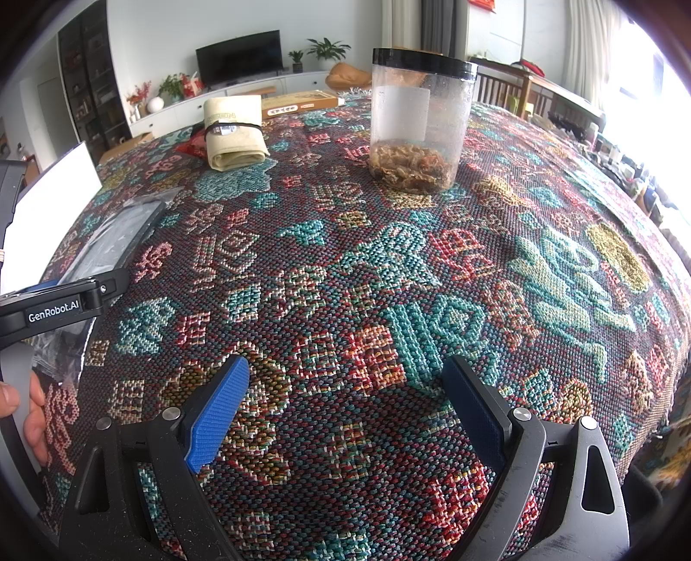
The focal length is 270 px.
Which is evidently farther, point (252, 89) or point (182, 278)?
point (252, 89)

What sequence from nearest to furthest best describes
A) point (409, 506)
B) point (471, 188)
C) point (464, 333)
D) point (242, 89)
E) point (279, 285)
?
point (409, 506)
point (464, 333)
point (279, 285)
point (471, 188)
point (242, 89)

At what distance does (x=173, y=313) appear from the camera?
0.140 meters

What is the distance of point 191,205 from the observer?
0.217 m

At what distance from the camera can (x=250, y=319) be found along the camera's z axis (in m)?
0.136

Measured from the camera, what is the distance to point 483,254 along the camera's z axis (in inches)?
6.36

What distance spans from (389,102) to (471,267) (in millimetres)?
136

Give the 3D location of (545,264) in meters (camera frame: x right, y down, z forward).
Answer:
(0.147, -0.016, 0.151)

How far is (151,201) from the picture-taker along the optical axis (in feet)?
0.707

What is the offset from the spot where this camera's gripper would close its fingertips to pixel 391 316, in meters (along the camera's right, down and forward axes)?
(0.025, -0.021, 0.005)

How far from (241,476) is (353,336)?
84 mm

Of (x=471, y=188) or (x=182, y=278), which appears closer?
(x=182, y=278)

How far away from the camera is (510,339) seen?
12.0cm

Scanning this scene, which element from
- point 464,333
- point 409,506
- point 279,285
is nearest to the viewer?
point 409,506

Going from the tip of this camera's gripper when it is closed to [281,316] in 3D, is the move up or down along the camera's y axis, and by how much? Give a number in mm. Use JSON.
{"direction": "up", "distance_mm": 21}

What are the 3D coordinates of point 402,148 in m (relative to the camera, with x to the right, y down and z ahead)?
(0.048, -0.109, 0.188)

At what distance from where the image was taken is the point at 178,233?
0.628 ft

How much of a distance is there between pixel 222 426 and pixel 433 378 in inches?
3.55

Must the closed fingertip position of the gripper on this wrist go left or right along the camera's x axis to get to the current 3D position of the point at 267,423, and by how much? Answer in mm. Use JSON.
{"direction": "left", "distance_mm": 33}

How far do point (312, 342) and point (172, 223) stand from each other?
180 millimetres

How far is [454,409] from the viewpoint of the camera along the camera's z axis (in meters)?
0.094

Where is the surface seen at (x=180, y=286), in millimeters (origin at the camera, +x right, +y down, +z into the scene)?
(-106, 0, 153)

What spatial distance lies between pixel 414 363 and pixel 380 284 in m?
0.049

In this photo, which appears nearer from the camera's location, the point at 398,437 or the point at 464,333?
the point at 398,437

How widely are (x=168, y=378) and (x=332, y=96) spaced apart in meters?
0.526

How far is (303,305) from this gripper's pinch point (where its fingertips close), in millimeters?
35

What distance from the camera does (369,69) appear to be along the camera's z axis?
84.39 inches
